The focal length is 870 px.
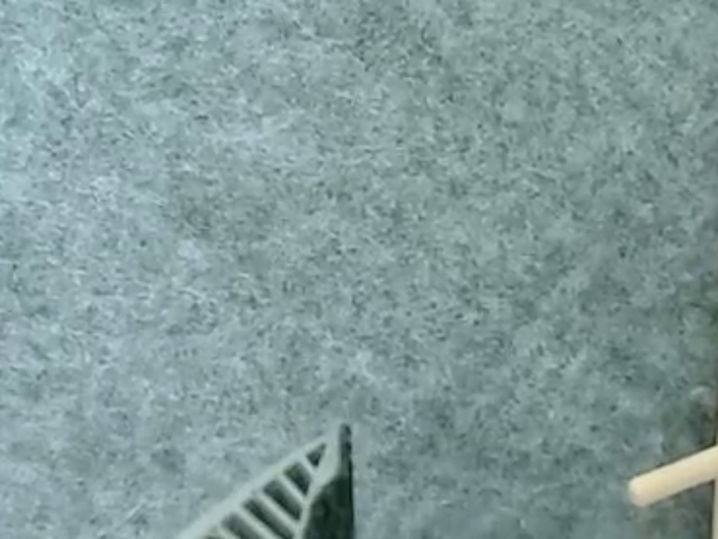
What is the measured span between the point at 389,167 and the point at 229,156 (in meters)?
0.033

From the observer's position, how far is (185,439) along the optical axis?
0.171m

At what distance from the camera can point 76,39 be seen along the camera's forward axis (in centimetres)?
19.1

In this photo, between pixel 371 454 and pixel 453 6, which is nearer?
pixel 371 454

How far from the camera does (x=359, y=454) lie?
0.172m

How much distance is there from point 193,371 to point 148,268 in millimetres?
23

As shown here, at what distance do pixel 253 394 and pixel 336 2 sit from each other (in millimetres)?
87

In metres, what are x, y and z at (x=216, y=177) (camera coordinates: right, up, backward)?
(-0.029, 0.019, -0.185)

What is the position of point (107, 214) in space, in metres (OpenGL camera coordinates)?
(-0.050, 0.011, -0.182)

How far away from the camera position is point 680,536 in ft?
0.559

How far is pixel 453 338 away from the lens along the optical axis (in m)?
0.178

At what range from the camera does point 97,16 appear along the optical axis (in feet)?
0.630

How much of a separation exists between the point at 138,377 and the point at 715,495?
0.118 meters

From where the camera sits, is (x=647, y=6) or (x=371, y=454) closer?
(x=371, y=454)

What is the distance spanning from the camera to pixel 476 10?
0.644 feet

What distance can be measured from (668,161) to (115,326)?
4.79 inches

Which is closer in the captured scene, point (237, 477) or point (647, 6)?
point (237, 477)

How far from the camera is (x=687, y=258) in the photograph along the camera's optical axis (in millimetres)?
185

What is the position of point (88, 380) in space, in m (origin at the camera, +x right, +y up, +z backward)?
(-0.052, -0.022, -0.174)

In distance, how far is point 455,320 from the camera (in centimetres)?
17.9

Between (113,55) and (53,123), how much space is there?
0.75 inches
